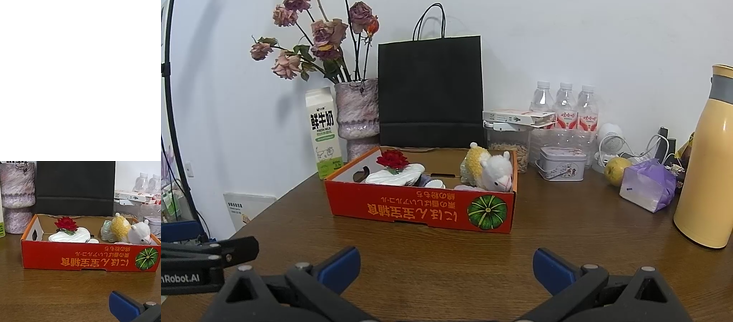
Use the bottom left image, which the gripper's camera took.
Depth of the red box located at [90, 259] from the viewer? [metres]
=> 0.422 metres
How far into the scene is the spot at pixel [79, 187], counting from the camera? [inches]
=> 23.7 inches
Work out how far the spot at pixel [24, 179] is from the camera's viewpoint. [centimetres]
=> 55.9 centimetres
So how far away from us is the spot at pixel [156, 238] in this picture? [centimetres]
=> 45.8 centimetres
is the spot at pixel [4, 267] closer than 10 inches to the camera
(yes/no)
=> no
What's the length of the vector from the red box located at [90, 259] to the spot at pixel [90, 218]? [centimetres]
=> 22.7 centimetres
